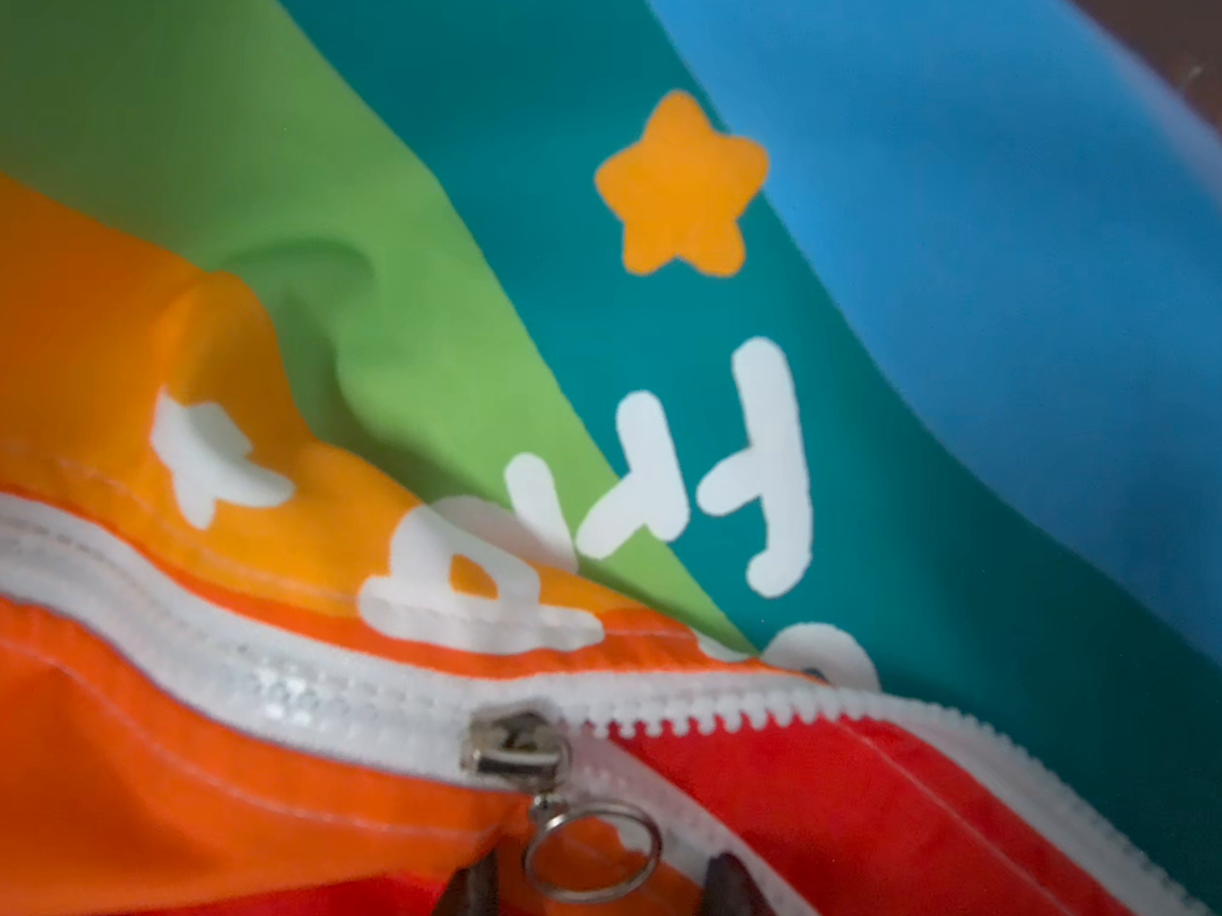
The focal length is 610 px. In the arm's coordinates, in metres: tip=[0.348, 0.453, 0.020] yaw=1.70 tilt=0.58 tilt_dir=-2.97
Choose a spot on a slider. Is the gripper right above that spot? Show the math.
Slider: at (517, 743)
Where the gripper would land: (585, 881)
Offset right in the picture: about -0.009 m
Offset up in the picture: about 0.022 m
Picture right, in the arm's axes = (cos(yaw), sin(yaw)) = (cos(1.70), sin(1.70)) = (-0.129, 0.992)
Picture up, in the arm's axes = (-sin(yaw), cos(yaw)) = (-0.992, -0.129)
Move = offset right * picture right + offset up * picture up = -0.009 * (-0.129, 0.992) + 0.022 * (-0.992, -0.129) = (-0.021, -0.012) m
Target = tip + move = (0.348, 0.453) + (-0.021, -0.012) = (0.327, 0.441) m
Distance to move = sqrt((-0.021)^2 + (-0.012)^2) = 0.024 m
Lined up (within 0.02 m)? 0.024 >= 0.02, so no
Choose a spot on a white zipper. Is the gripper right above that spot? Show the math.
White zipper: at (310, 702)
Where the gripper would land: (585, 881)
Offset right in the picture: about -0.037 m
Offset up in the picture: about 0.027 m
Picture right, in the arm's axes = (cos(yaw), sin(yaw)) = (cos(1.70), sin(1.70)) = (-0.129, 0.992)
Picture up, in the arm's axes = (-sin(yaw), cos(yaw)) = (-0.992, -0.129)
Move = offset right * picture right + offset up * picture up = -0.037 * (-0.129, 0.992) + 0.027 * (-0.992, -0.129) = (-0.022, -0.040) m
Target = tip + move = (0.348, 0.453) + (-0.022, -0.040) = (0.326, 0.413) m
Distance to move = sqrt((-0.022)^2 + (-0.040)^2) = 0.046 m
Lined up (within 0.02 m)? 0.046 >= 0.02, so no
